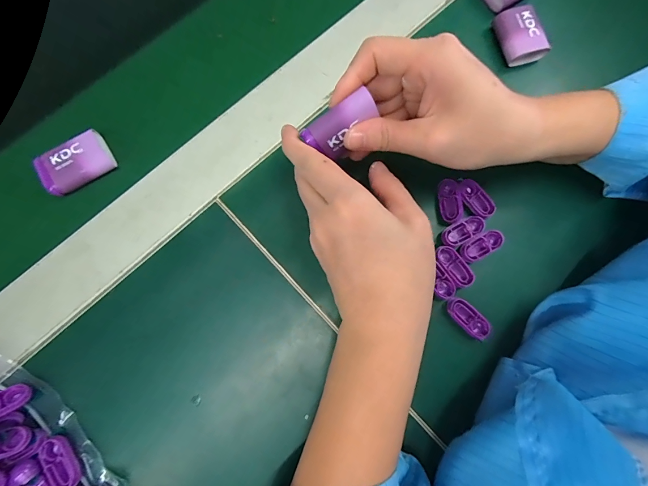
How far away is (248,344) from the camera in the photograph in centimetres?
23.8

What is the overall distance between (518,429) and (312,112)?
9.74 inches

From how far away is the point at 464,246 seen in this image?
243 mm

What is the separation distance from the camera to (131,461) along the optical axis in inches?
8.64

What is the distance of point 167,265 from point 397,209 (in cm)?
16.9

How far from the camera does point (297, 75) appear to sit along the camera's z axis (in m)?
0.267

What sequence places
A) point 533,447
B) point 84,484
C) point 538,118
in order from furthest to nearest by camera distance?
1. point 84,484
2. point 538,118
3. point 533,447

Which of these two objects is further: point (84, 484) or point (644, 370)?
point (84, 484)

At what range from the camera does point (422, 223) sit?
0.617 ft

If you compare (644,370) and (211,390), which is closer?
(644,370)

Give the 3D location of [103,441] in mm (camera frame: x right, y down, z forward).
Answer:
(-149, 135, 220)

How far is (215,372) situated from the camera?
233 mm

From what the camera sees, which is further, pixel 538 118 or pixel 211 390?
pixel 211 390

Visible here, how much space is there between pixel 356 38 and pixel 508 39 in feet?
0.411

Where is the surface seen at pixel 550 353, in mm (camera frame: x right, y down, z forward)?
(141, 69, 201)

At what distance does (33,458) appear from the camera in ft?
0.677

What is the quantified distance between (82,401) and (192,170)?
18.0 cm

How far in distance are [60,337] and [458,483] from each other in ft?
0.883

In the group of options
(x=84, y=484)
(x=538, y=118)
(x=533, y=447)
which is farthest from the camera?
(x=84, y=484)

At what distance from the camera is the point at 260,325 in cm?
24.0

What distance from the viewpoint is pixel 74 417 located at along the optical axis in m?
0.219

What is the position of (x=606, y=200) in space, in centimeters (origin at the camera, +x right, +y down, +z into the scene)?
(22.7, -3.4, 26.0)

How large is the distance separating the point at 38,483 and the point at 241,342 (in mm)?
147
